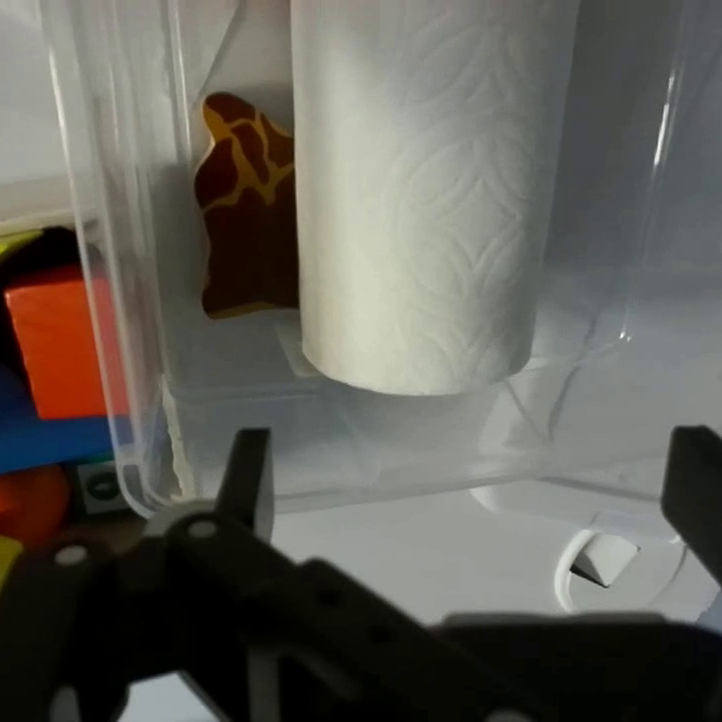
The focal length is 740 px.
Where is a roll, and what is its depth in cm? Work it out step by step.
Pixel: (428, 201)
Endpoints: (297, 198), (552, 198)
Size in the image = 552 - 297 = 255 px
True size: about 7.6 cm
Distance = focal length * true size / size in the image = 740 * 7.6 / 255 = 22.1 cm
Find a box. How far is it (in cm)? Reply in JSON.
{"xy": [599, 250], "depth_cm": 32.8}
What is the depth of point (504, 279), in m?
0.218
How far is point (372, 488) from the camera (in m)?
0.227
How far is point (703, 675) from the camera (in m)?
0.088
